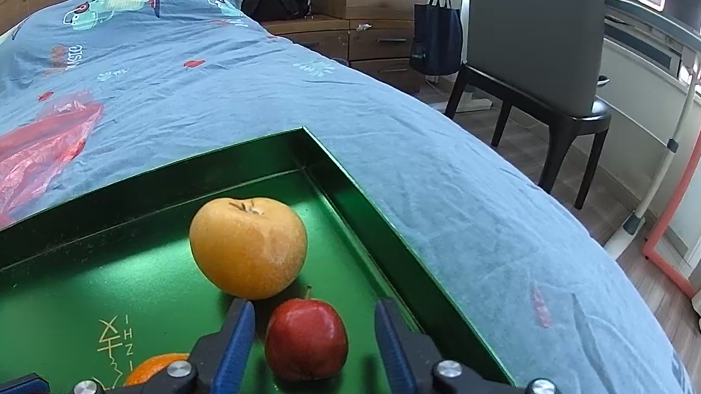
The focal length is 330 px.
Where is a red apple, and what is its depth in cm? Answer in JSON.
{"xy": [305, 337], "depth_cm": 11.2}
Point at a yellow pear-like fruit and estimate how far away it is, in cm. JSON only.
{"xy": [248, 252], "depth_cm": 12.9}
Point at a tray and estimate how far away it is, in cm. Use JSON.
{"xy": [376, 226], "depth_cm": 15.7}
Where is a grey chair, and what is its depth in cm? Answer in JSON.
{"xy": [531, 22], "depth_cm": 55.7}
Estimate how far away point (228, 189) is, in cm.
21.9
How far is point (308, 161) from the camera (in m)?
0.221
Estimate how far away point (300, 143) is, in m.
0.219
